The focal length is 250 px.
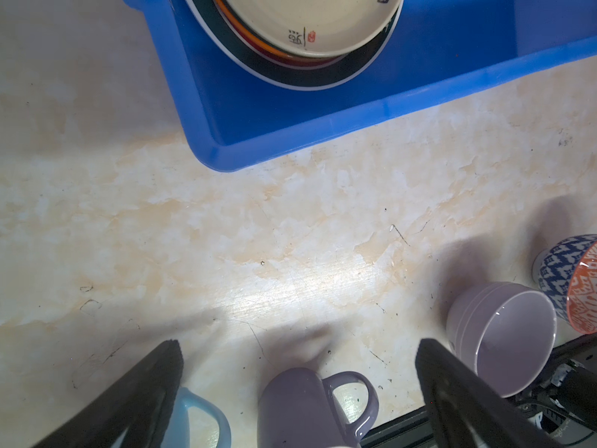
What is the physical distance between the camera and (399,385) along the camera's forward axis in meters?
0.321

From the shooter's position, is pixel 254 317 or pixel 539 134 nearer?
pixel 254 317

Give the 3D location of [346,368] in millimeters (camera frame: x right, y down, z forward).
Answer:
(55, 153, 293)

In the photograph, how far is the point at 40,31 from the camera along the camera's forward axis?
0.165 metres

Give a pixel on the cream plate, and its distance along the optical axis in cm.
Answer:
[303, 23], 17.9 cm

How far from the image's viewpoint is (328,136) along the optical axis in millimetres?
137

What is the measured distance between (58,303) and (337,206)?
0.813 ft

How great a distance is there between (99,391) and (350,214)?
272 mm

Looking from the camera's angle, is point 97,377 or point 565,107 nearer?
point 97,377

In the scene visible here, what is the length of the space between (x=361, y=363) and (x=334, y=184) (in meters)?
0.199

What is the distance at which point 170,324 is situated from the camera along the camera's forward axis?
22.7cm

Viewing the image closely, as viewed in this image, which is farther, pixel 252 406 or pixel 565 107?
pixel 565 107

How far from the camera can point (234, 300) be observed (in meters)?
0.240

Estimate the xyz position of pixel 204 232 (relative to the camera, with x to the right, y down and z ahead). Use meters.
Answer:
(-0.083, 0.007, 0.220)

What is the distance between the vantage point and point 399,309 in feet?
0.981

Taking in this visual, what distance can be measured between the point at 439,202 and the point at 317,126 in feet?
0.709

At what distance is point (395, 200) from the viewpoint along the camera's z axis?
27.0 centimetres

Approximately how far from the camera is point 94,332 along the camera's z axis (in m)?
0.210

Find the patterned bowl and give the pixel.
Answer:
[594, 279]
